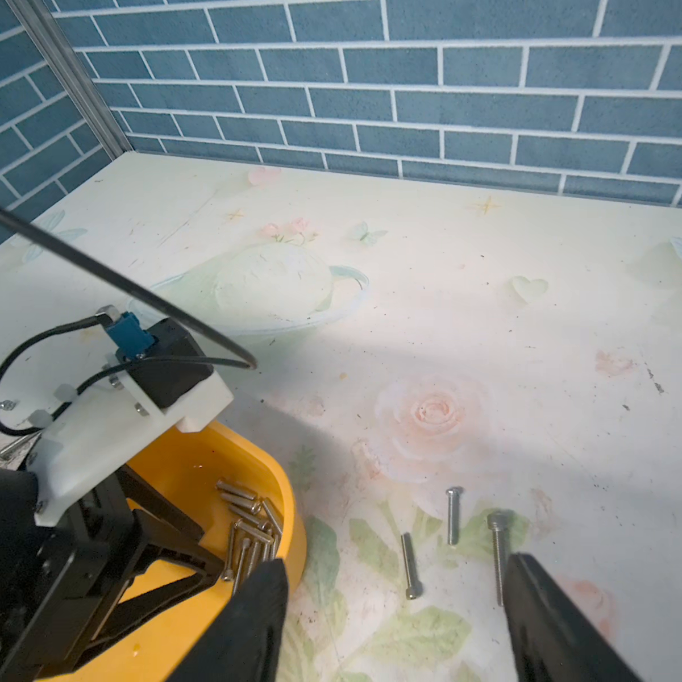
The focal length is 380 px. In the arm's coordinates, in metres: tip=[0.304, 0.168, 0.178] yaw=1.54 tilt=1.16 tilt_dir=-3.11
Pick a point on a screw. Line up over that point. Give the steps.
Screw: at (499, 519)
Going straight down, the gripper lands at: (424, 642)
Error right in the image ≈ 0.054 m
Error up in the image ≈ 0.063 m
Image right, in the arm's axes = (cos(yaw), sin(yaw)) = (cos(1.54), sin(1.54)) = (0.031, 1.000)
Image up, in the arm's axes = (-sin(yaw), cos(yaw)) = (-1.000, 0.031)
Move = error right · image right + error up · image up = 0.054 · (0.031, 1.000) + 0.063 · (-1.000, 0.031) = (-0.061, 0.056) m
Target = tip + move = (0.304, 0.168) + (-0.061, 0.056) = (0.243, 0.224) m
Length of the move = √((-0.061)² + 0.056²) = 0.083 m
Already lined up (within 0.02 m)? 0.083 ≥ 0.02, so no
